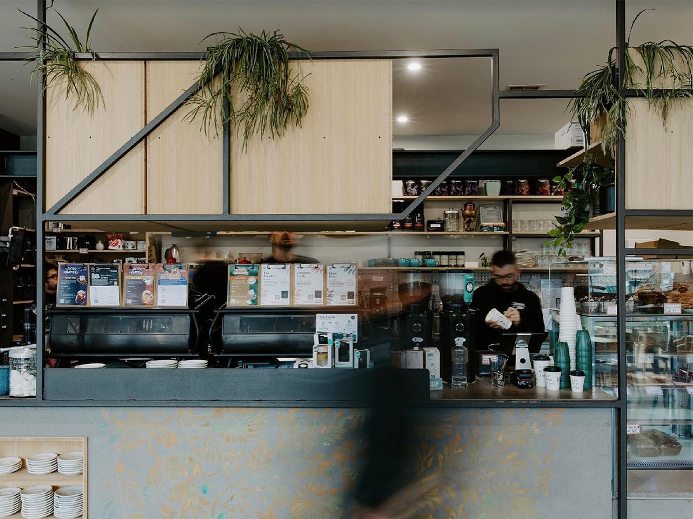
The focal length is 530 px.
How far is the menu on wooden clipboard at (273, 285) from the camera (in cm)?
301.4
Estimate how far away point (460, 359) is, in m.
2.84
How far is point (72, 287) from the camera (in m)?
3.01
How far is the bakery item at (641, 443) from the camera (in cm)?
271.9
